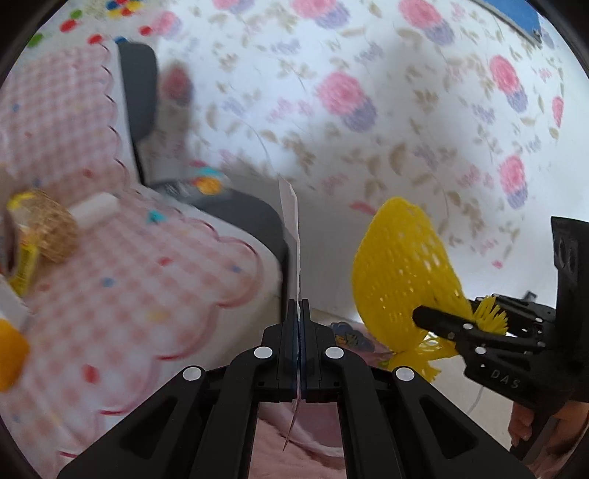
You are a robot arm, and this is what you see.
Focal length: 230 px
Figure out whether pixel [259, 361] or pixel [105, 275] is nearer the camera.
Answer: pixel [259, 361]
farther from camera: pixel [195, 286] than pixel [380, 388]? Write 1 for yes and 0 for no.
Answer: 1
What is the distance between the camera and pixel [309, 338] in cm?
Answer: 8.9 cm
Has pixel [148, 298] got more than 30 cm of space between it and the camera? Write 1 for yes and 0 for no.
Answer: 0
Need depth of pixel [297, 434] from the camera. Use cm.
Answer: 25.0 cm
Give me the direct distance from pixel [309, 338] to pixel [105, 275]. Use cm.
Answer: 23.3 cm
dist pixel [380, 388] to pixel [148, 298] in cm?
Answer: 20.3 cm
